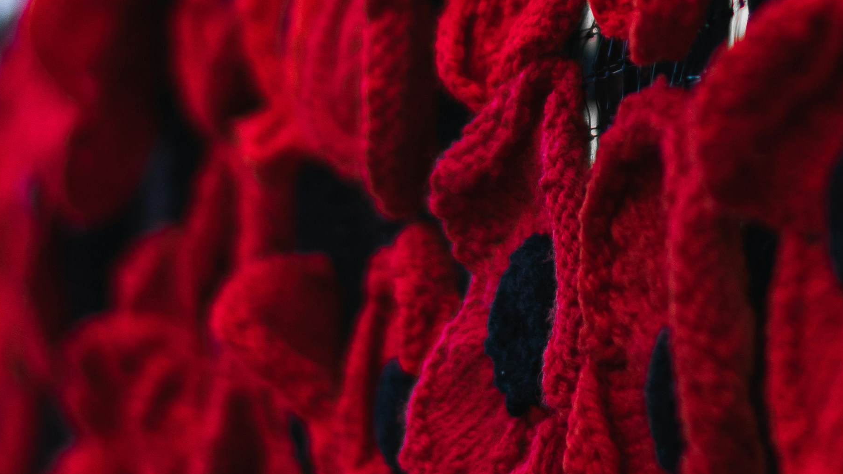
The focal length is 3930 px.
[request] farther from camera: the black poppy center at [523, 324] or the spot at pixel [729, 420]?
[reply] black poppy center at [523, 324]
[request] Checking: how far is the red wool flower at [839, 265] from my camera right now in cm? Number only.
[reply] 55.8
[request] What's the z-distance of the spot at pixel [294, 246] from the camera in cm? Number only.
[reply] 82.4
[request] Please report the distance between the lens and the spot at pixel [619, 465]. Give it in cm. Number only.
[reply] 62.6
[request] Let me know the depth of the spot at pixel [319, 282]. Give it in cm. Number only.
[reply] 80.3
